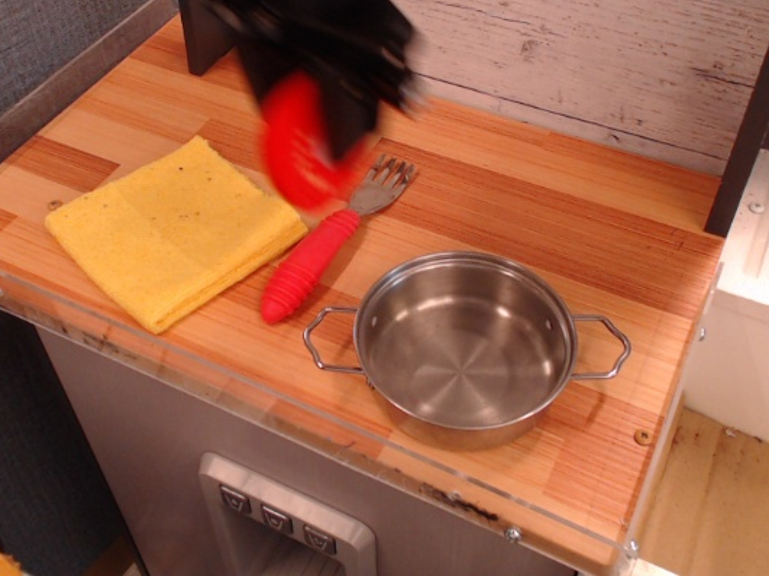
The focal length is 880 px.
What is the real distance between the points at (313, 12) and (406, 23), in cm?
3.4
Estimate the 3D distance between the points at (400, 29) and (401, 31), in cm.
0.1
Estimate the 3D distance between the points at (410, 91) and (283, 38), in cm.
5.9
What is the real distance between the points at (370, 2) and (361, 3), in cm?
0.3
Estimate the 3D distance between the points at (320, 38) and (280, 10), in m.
0.021
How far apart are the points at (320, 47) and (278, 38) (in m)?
0.025
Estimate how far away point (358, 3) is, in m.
0.309
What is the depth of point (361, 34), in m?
0.298
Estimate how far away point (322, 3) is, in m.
0.311
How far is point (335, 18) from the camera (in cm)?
30.4
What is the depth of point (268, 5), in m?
0.315
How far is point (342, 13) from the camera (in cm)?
30.5
